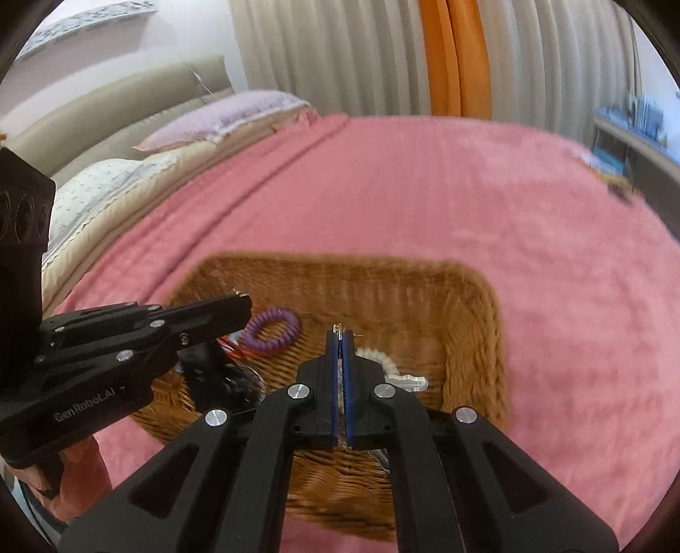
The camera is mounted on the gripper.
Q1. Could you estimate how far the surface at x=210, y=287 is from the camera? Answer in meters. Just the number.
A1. 0.261

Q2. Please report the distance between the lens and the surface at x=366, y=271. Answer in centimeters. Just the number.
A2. 21.3

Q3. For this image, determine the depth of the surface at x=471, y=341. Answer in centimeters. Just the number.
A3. 16.1

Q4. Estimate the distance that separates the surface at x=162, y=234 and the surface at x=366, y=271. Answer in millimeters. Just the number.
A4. 455

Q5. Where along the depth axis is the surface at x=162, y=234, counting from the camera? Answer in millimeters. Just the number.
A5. 443

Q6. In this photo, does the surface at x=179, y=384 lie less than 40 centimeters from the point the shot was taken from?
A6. Yep

